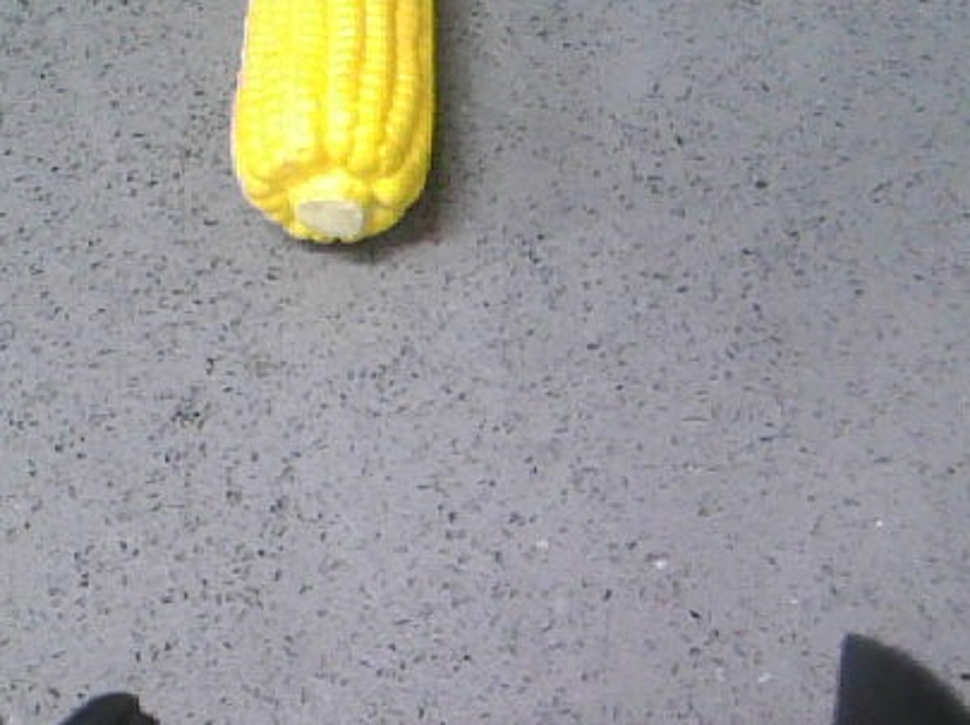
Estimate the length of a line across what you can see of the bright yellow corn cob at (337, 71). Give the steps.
Physical span ≈ 4.9 cm
Opposite edges: (243, 71), (432, 71)
Span in pixels = 432 - 243 = 189 px
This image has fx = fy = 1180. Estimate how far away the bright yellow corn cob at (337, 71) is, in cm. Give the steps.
Depth = focal length × physical span / span in pixels = 1180 × 4.9 / 189 = 30.6 cm
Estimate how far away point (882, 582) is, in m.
0.276
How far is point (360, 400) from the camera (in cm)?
29.9
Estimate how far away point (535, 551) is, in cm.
28.0
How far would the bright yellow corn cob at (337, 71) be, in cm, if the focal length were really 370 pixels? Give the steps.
Depth = focal length × physical span / span in pixels = 370 × 4.9 / 189 = 9.6 cm
